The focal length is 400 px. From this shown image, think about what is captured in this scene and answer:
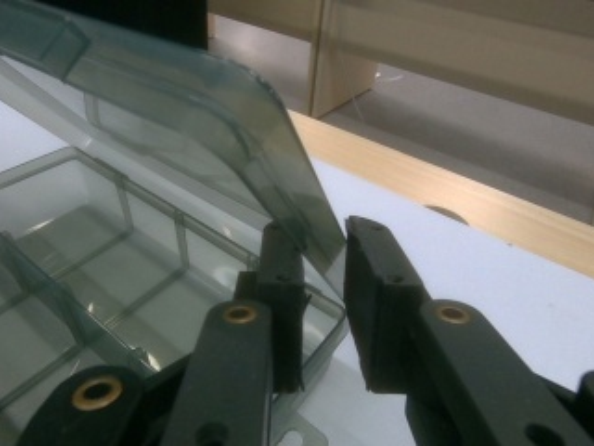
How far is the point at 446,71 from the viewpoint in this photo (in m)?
1.39

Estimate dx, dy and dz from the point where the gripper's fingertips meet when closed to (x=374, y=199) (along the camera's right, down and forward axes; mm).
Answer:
(50, -23, 180)

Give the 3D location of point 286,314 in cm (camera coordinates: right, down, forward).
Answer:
(-0.2, 1.7, 7.5)

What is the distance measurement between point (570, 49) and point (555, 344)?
126.8 centimetres

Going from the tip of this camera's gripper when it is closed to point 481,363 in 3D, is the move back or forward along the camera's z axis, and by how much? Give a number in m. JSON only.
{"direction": "back", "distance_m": 0.055}

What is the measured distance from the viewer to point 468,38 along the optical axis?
129.6 cm

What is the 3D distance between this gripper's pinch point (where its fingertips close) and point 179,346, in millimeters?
109

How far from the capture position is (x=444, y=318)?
68 millimetres

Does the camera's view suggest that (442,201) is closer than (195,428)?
No

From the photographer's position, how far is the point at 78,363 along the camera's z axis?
175 millimetres

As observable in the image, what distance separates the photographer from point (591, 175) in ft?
5.22

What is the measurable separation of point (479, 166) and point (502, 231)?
4.621 feet

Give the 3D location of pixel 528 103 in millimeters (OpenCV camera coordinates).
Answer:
(726, -377, 1285)

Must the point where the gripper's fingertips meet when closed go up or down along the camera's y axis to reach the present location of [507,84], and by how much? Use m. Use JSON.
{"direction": "up", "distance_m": 0.446}

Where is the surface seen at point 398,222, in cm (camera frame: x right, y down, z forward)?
(6.8, -0.1, 27.5)

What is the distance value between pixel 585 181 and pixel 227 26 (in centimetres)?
228.8

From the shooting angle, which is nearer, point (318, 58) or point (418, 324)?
point (418, 324)

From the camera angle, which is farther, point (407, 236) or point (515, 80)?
point (515, 80)

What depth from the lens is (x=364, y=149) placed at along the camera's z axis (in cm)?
38.7

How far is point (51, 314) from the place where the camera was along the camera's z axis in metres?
0.19

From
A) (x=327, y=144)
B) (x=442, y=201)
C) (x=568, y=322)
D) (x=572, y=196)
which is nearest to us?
(x=568, y=322)

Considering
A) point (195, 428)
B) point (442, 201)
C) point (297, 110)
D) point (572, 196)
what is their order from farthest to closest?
point (297, 110), point (572, 196), point (442, 201), point (195, 428)

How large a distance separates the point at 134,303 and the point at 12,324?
5.6 cm

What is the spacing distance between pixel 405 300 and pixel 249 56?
2480mm

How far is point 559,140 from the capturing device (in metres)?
1.80

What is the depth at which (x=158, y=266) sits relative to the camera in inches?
8.79
